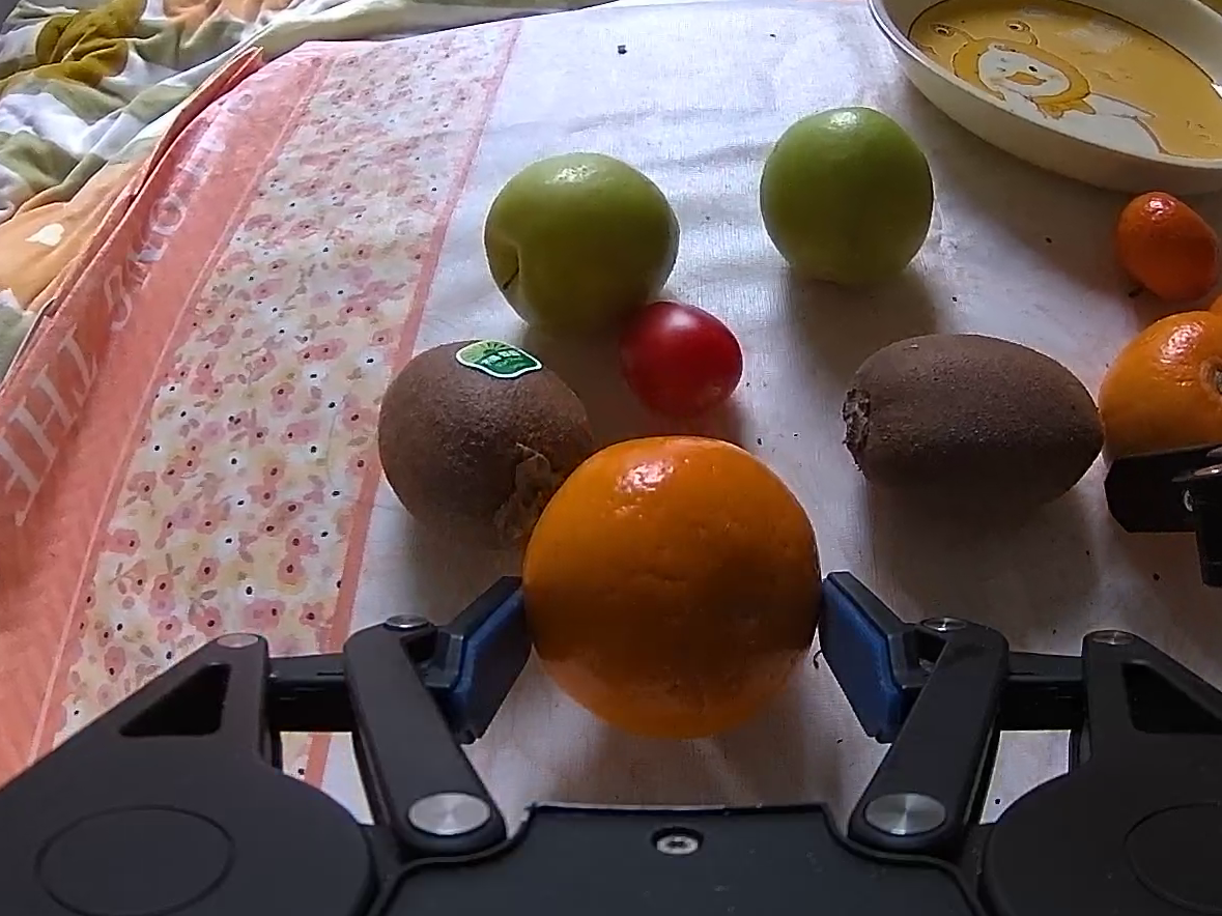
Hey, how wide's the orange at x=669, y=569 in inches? 2.1
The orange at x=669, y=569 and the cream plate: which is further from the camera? cream plate
